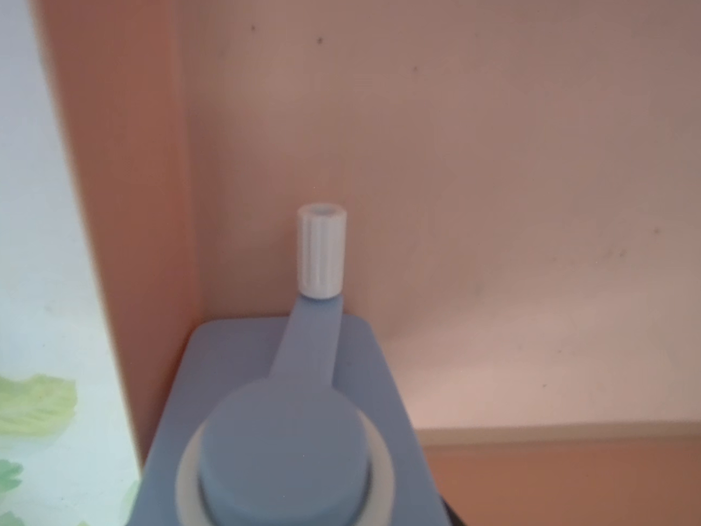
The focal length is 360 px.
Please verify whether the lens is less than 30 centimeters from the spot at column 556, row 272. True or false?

true

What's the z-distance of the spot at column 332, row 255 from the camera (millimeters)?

85 millimeters, roughly.

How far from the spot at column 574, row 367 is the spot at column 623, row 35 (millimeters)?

About 99 millimeters.

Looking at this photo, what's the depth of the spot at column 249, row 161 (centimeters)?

9.0 centimeters.

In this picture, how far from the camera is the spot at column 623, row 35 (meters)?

It's 0.099 meters away.

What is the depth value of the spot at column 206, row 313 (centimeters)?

The camera is 10.4 centimeters from the spot at column 206, row 313.

